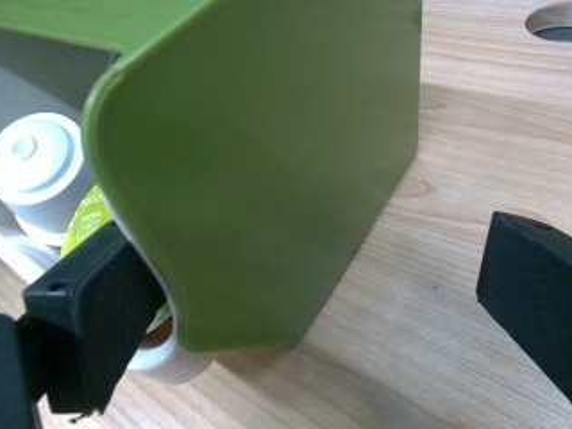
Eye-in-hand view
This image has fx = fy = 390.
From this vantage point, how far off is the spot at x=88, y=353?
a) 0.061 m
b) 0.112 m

a

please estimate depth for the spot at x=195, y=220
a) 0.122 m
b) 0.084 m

b

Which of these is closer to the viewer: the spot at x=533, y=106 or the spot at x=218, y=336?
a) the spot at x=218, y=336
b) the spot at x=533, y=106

a

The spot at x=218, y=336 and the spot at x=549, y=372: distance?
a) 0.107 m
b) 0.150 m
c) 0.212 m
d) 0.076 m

d

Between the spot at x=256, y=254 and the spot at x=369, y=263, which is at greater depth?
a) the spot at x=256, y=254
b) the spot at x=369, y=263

b

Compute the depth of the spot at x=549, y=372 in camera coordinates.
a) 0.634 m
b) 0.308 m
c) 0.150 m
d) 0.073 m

d

